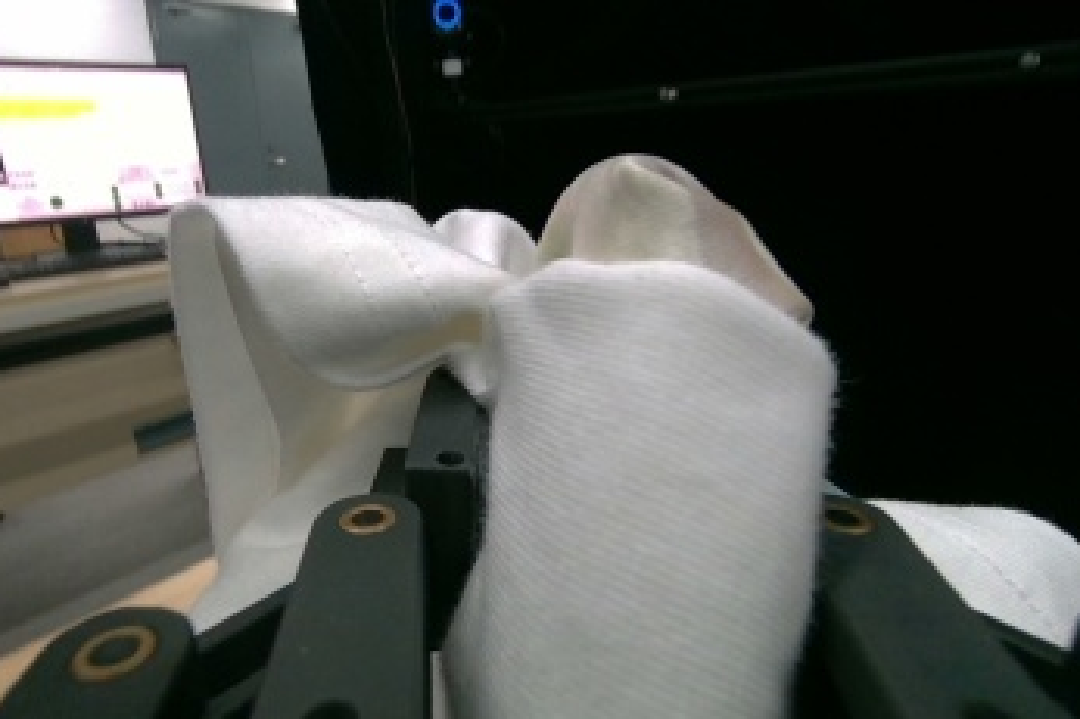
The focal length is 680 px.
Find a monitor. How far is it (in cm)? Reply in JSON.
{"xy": [35, 144], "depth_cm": 161.5}
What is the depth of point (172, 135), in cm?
183.5
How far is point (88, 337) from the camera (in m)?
1.39
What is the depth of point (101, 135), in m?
1.71
